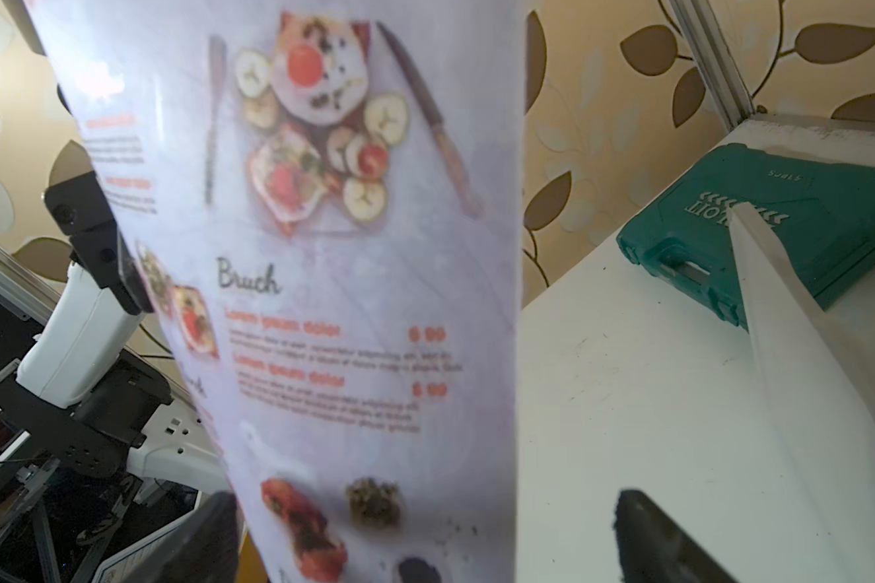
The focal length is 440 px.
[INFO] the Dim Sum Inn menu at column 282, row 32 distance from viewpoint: 6.1 cm
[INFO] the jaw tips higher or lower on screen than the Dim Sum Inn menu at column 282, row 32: lower
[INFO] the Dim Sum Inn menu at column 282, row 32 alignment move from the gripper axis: left: 2.0 cm and up: 8.7 cm
